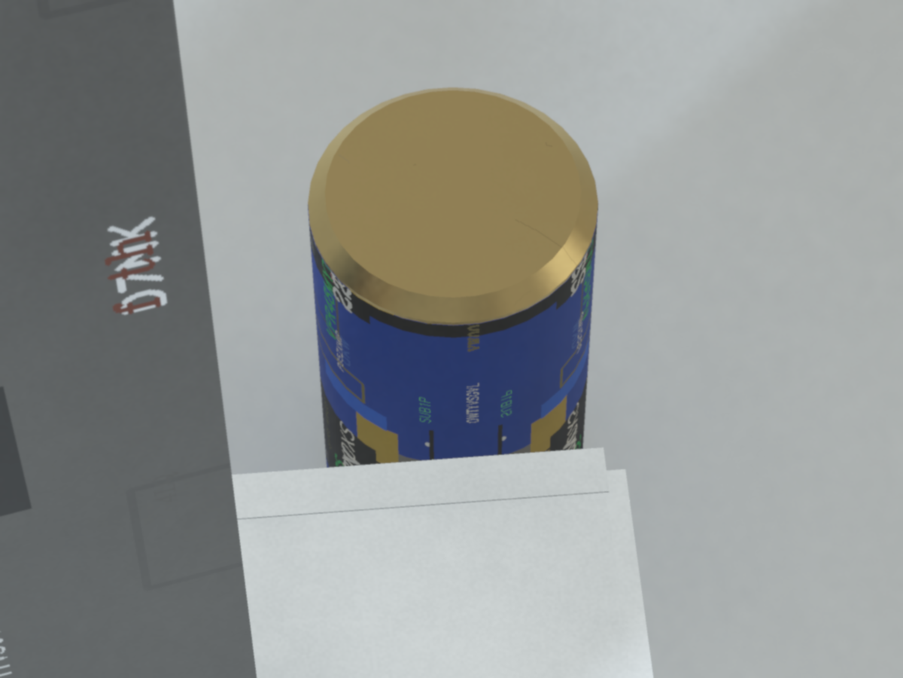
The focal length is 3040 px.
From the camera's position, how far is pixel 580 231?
0.684m

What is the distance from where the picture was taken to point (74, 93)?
12.09 inches

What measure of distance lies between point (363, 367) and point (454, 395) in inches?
0.88

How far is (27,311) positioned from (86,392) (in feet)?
0.063

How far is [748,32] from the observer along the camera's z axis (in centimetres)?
87.0

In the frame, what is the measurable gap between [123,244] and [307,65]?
538 mm

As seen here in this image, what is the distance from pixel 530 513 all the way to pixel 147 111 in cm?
24.2

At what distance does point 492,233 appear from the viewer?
26.84 inches

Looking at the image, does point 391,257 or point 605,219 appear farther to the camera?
point 605,219

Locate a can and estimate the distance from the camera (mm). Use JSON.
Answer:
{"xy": [452, 280], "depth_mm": 675}

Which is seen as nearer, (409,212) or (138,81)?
(138,81)

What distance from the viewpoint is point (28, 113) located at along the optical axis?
1.009 feet

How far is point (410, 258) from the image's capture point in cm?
67.8

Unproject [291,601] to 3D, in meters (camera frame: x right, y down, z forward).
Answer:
(-0.028, 0.046, 0.534)

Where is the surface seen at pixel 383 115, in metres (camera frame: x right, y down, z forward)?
(-0.016, -0.051, 0.700)

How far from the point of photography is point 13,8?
294mm

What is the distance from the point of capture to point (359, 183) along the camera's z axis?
0.690m

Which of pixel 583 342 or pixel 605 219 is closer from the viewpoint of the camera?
pixel 583 342
